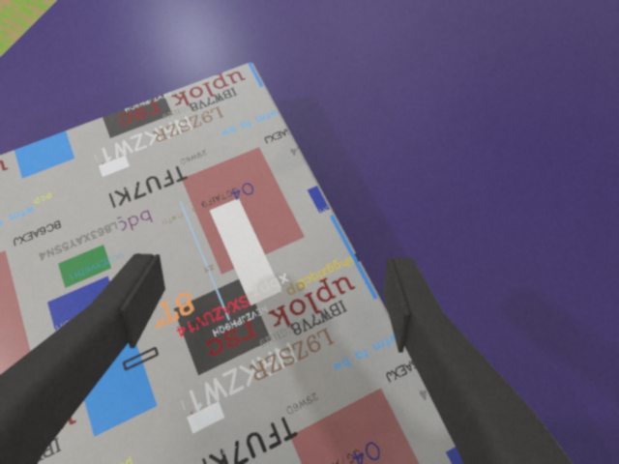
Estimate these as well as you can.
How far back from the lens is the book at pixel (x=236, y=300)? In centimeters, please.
Around 16.0 cm
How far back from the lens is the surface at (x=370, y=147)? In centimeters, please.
Around 22.0 cm
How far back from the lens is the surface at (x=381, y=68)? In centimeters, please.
Around 23.7 cm
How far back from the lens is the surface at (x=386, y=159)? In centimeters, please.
Around 21.8 cm
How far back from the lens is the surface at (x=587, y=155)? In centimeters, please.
Around 21.9 cm
